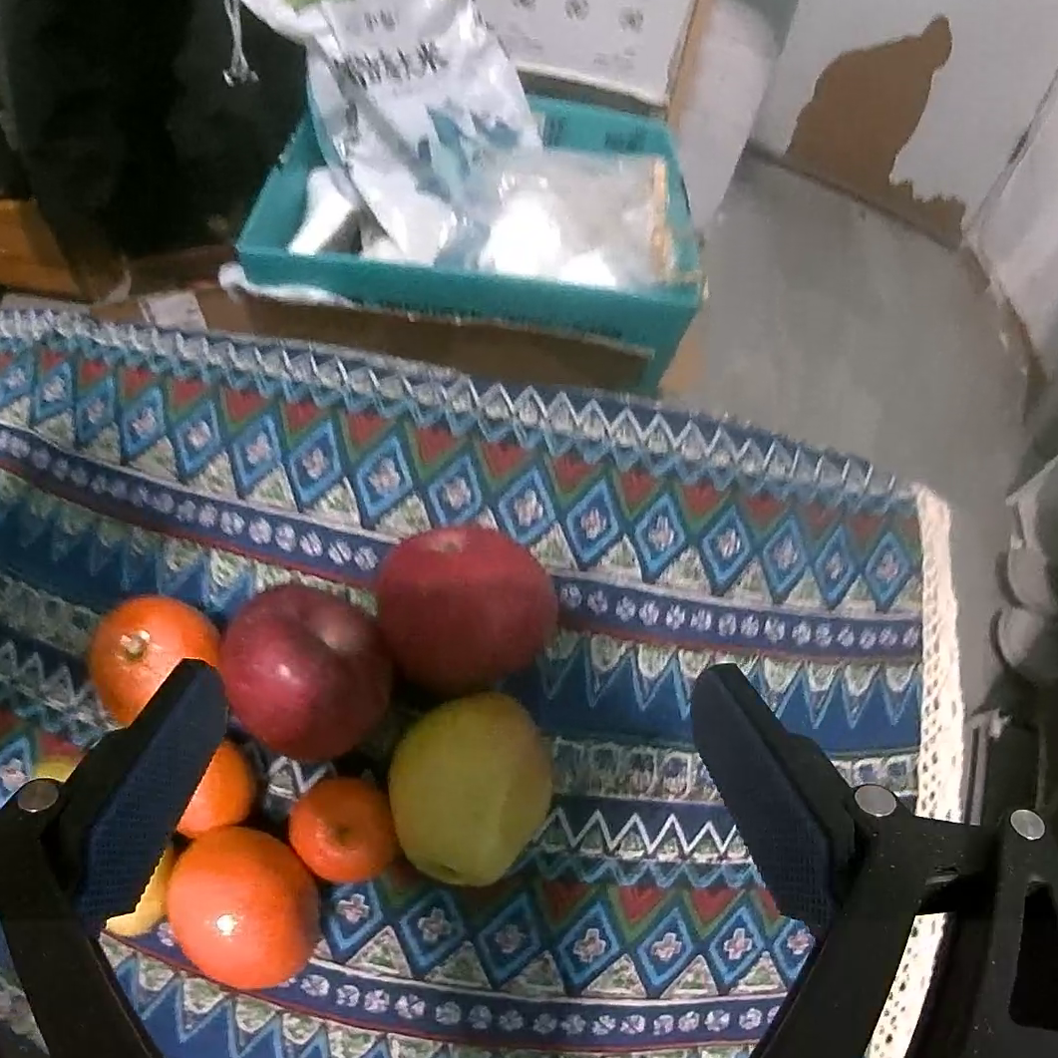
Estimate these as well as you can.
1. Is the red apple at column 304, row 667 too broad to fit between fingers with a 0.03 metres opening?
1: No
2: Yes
2
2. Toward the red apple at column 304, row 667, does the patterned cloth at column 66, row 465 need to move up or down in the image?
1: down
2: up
1
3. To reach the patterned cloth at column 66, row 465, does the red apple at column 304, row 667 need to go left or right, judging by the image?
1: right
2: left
2
